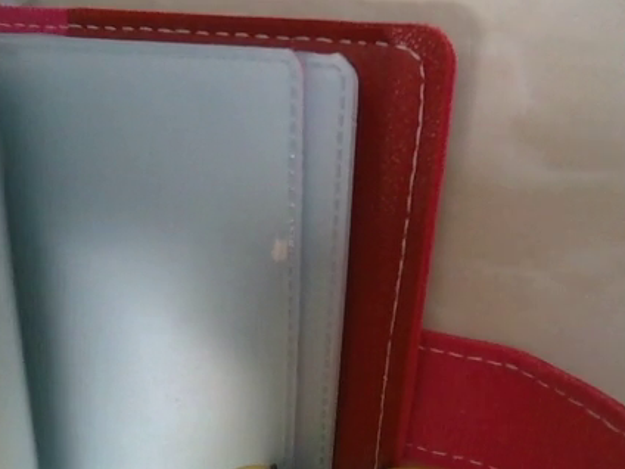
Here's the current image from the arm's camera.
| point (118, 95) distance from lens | 0.086 meters |
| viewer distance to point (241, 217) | 0.086 meters |
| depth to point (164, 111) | 0.085 meters |
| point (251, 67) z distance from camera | 0.080 meters |
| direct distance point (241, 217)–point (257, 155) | 0.009 meters |
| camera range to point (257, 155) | 0.083 meters |
